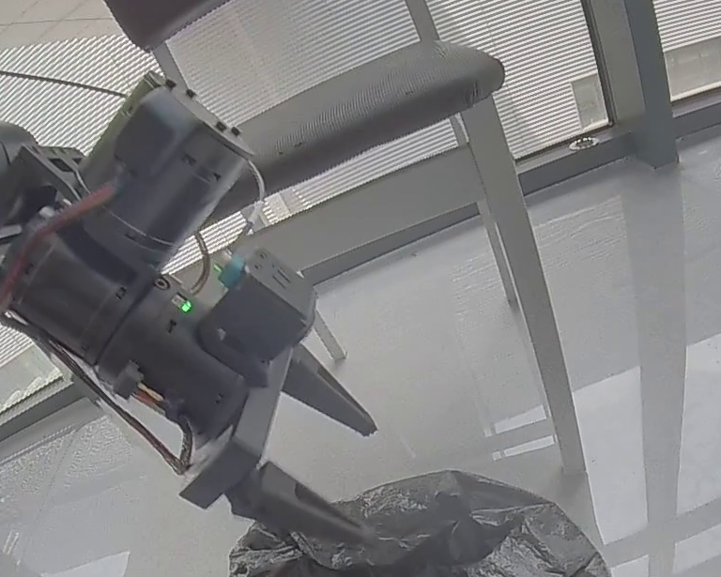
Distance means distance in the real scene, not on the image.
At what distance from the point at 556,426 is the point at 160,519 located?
2.185 feet

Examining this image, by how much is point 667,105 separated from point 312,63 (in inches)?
29.32

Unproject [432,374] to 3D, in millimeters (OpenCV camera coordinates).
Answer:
(111, 133, 743)

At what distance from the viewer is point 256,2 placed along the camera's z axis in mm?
917

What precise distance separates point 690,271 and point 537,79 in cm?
58.9

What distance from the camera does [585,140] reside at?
3.478 ft

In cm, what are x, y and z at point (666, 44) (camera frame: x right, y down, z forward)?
(70.5, -60.3, 98.1)

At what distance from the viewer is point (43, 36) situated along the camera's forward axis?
2.930 ft

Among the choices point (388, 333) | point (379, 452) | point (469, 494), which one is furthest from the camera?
point (388, 333)

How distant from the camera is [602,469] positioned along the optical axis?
485mm

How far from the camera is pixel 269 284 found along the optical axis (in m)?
0.208

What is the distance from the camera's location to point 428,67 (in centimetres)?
33.0

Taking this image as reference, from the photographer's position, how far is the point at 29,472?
107.6 cm

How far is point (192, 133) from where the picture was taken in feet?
0.576

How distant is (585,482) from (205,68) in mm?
1016

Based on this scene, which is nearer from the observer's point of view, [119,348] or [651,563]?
[119,348]

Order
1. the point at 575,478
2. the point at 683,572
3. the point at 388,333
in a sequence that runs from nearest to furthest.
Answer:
1. the point at 683,572
2. the point at 575,478
3. the point at 388,333

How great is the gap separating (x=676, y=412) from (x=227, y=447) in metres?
0.539

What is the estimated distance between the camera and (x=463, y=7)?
0.969 metres

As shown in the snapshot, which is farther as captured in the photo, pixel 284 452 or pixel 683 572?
pixel 284 452

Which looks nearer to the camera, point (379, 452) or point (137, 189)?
point (137, 189)

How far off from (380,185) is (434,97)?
7.3cm

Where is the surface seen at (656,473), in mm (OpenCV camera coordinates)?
(325, 194, 448)
